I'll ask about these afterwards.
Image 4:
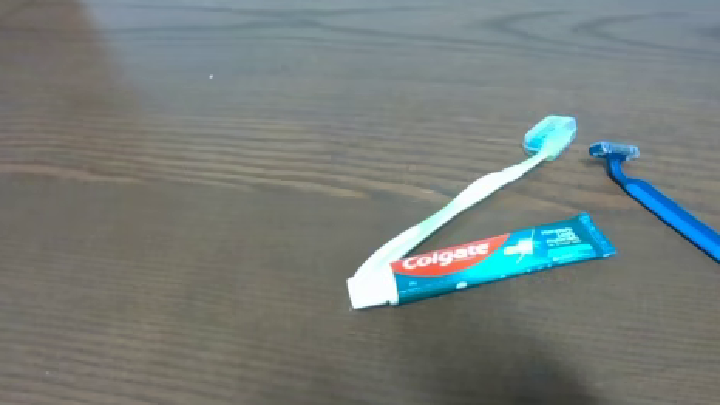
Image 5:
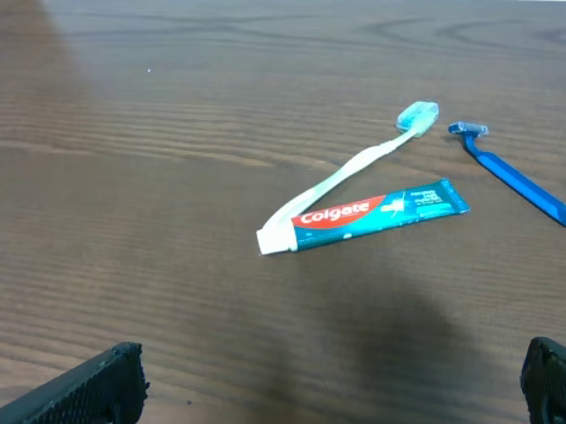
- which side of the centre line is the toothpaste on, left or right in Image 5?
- Right
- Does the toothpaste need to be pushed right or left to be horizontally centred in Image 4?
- Left
